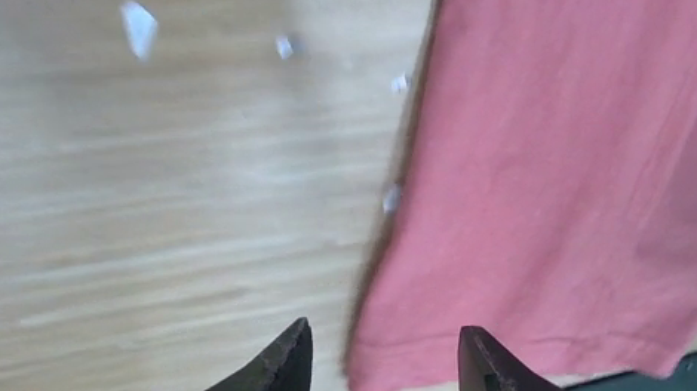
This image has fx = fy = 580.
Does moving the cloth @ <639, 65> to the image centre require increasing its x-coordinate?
no

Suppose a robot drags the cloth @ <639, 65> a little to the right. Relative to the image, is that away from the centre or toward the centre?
away from the centre

